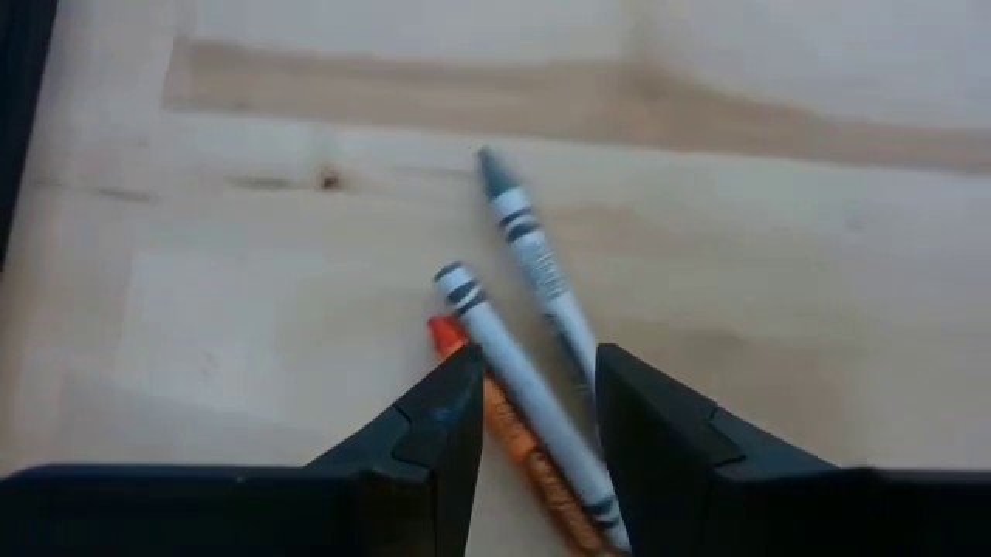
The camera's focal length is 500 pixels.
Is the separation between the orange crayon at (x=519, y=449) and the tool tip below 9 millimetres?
No.
